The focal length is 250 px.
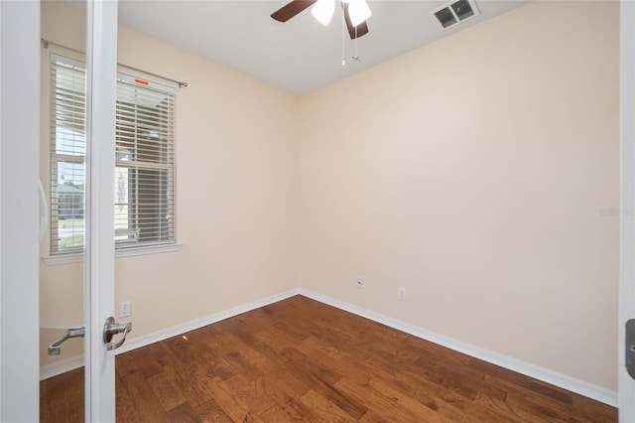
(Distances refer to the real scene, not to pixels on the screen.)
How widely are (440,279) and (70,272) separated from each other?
8.21ft

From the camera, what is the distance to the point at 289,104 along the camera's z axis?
3463 mm

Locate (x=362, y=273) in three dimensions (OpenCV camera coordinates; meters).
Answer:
(0.53, 0.72, 2.89)

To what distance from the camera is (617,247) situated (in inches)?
64.1

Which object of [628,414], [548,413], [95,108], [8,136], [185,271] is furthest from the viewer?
[185,271]

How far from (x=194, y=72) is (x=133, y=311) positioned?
236 cm

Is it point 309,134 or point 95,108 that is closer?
point 95,108

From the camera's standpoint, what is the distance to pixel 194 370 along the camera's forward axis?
75.5 inches

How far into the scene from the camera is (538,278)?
1.86 m

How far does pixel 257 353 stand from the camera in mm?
2145

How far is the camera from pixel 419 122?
244cm

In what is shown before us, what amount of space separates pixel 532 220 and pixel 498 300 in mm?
686

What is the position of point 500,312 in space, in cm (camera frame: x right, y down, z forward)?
(149, 82, 202)

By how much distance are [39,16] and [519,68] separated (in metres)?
2.64

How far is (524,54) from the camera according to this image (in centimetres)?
190

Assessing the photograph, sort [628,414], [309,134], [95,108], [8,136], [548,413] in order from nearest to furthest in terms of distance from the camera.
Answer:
[8,136] < [628,414] < [95,108] < [548,413] < [309,134]

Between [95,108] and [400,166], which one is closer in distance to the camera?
[95,108]

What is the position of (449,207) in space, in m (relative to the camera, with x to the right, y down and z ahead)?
(1.21, -0.04, 2.27)

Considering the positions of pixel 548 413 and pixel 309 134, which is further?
pixel 309 134

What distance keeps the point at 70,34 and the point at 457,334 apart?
2.94 meters

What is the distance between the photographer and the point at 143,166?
2.30m

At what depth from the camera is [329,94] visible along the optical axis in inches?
126

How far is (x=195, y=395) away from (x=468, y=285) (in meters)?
2.28
